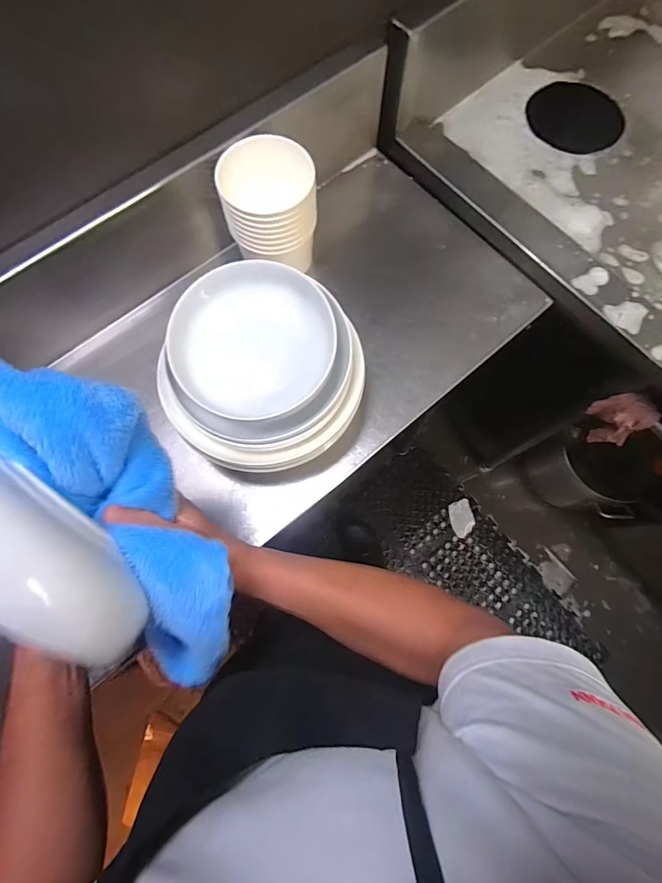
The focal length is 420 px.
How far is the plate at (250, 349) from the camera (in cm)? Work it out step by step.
Edges: (164, 342), (337, 342)
Real size ≈ 20.7 cm
Apparent size = 337 - 164 = 173 px
Distance = focal length × real size / apparent size = 420 × 20.7 / 173 = 50.3 cm
